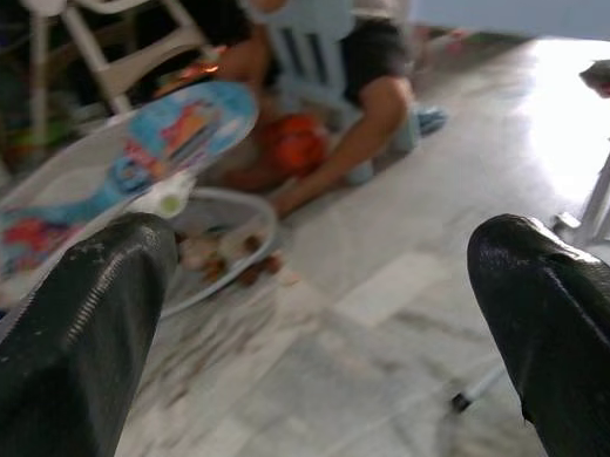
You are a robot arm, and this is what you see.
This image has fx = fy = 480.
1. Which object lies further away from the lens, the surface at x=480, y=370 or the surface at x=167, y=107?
The surface at x=167, y=107
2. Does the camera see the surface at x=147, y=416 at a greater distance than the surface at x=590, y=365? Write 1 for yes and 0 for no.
1
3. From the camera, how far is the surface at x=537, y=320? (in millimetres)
77 mm
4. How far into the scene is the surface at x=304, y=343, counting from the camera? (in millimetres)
1013 mm
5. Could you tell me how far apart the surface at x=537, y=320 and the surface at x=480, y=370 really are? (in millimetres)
953 mm
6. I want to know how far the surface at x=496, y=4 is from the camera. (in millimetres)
373 mm
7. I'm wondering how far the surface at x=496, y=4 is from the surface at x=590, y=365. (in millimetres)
380 mm
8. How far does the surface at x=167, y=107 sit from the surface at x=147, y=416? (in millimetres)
733 mm
